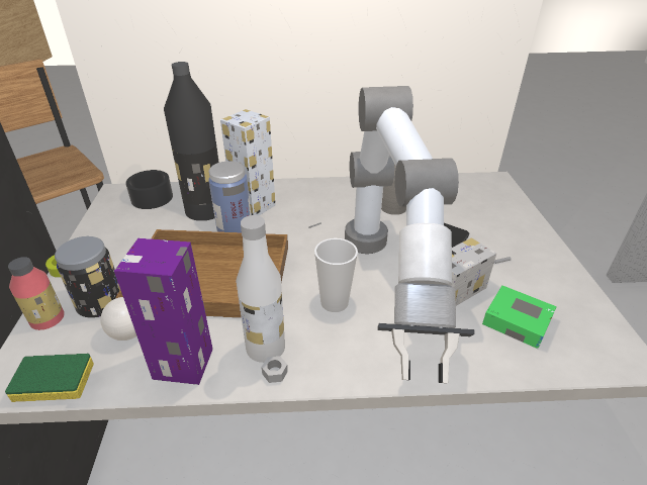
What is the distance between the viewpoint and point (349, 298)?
0.770 m

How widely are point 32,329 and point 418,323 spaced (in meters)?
0.604

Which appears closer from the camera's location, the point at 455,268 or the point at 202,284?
the point at 455,268

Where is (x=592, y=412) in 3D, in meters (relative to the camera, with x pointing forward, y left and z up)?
(1.566, -0.895, -0.567)

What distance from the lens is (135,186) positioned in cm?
103.9

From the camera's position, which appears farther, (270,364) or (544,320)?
(544,320)

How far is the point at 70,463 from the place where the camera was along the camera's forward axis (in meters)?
1.252

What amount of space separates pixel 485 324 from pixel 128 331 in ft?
1.803

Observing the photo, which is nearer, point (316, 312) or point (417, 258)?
point (417, 258)

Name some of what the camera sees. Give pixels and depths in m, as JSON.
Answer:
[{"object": "bottle", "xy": [260, 294], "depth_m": 0.596}, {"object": "jar", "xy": [228, 195], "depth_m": 0.858}]

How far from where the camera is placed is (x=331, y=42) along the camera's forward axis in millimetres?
1006

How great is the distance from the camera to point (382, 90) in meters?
0.664

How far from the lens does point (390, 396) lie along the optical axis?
638 mm

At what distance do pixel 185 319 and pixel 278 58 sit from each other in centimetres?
67.5

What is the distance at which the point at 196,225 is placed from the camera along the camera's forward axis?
95.7cm

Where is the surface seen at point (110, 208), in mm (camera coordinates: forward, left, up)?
(1008, 472, 75)

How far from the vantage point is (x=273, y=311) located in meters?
0.625

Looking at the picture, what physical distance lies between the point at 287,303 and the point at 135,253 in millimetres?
293
